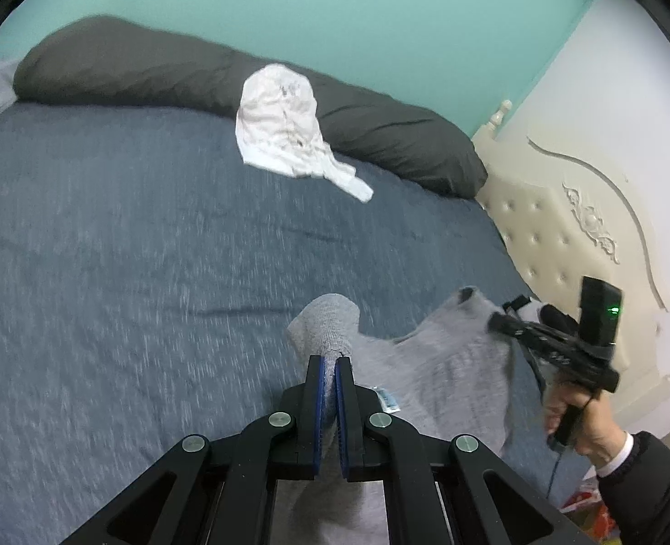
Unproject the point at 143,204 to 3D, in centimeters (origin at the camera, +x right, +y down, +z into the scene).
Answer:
(-28.5, -10.6, 33.6)

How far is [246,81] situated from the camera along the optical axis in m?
0.57

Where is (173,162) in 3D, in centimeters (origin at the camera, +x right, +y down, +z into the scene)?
(-29.7, -20.8, 42.4)

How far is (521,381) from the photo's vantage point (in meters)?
0.50

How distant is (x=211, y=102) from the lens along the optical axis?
563 mm

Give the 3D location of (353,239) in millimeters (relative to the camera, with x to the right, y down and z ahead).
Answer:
(37, -65, 546)

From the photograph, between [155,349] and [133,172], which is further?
[133,172]

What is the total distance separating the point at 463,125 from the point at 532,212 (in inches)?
21.09

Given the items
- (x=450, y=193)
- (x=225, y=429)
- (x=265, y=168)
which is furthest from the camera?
(x=450, y=193)

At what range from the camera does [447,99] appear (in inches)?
38.48

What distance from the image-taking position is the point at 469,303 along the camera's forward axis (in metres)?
0.26

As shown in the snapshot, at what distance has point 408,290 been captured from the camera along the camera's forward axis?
52.1 centimetres

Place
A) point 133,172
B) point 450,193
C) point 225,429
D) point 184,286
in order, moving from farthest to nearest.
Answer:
point 450,193, point 133,172, point 184,286, point 225,429

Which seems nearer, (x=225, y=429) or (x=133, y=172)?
(x=225, y=429)

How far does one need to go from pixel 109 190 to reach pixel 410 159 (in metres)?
0.84

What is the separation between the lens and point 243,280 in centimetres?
35.5

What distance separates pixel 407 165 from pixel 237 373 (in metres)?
0.84

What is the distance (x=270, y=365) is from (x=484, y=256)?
804mm

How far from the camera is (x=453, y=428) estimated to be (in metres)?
0.20

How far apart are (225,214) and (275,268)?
125mm

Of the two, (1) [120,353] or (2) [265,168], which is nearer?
(1) [120,353]

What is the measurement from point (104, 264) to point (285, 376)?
26.1 cm

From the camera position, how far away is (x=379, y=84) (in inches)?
35.20
